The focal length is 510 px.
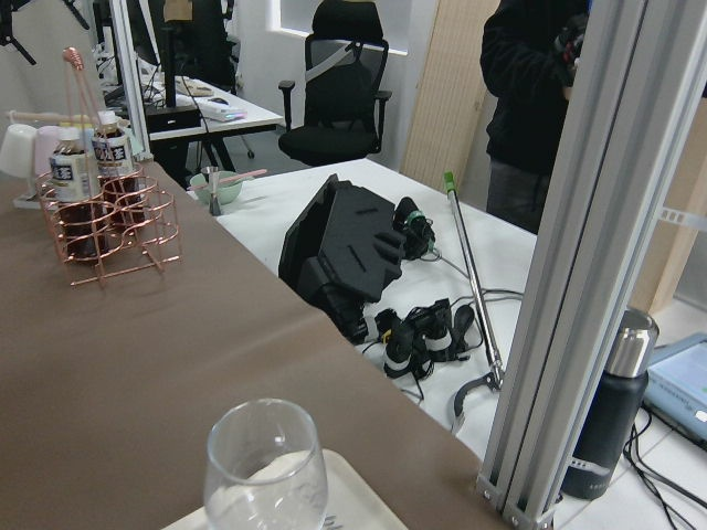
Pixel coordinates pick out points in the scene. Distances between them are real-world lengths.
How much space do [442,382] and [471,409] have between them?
0.209 feet

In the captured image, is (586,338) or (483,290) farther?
(483,290)

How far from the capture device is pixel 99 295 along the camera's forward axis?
76.8 centimetres

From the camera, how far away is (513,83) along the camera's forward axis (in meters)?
1.201

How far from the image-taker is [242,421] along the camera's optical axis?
0.318 m

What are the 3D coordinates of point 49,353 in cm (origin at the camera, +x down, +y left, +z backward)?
(11.6, 39.0, -65.1)

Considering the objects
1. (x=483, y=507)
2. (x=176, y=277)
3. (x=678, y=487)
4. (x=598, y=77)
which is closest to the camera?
(x=598, y=77)

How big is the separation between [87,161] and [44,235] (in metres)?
0.219

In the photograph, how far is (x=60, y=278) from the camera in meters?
0.805

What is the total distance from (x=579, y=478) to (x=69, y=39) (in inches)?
70.55

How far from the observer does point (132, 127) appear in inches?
48.59

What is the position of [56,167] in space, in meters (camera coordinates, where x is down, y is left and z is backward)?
(-0.148, 0.459, -0.786)

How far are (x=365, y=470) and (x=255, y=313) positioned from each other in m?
0.307

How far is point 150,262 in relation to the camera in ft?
2.816

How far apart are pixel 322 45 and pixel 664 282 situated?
2.611 meters

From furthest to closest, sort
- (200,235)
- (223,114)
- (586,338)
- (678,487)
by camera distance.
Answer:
(223,114) → (200,235) → (678,487) → (586,338)

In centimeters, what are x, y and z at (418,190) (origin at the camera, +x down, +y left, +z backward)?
(-21.0, -18.2, -147.2)

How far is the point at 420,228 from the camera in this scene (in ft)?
3.497

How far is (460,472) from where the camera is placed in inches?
20.18

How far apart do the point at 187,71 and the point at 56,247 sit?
1.398 m

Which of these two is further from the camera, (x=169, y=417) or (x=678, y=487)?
(x=678, y=487)

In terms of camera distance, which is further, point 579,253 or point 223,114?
point 223,114

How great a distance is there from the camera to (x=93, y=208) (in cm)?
82.5
